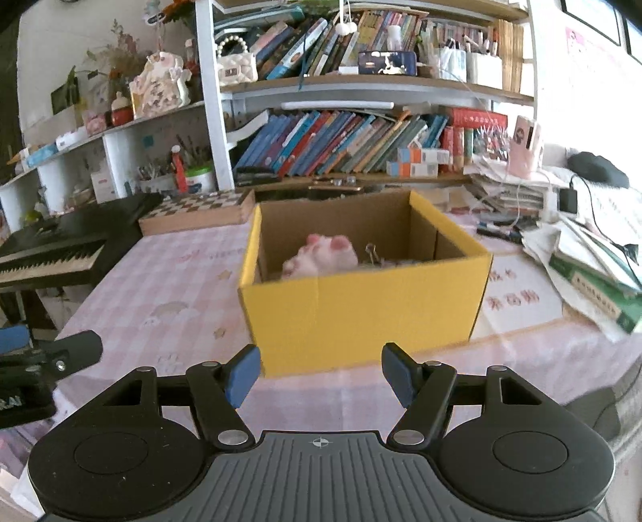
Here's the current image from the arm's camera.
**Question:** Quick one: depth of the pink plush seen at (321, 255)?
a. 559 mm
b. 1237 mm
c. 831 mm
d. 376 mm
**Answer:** d.

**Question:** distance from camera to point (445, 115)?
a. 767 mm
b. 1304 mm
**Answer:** a.

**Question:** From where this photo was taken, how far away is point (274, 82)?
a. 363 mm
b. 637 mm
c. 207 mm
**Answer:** b.

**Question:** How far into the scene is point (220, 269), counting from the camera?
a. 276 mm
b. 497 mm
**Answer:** b.

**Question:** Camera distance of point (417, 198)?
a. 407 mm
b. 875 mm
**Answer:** a.

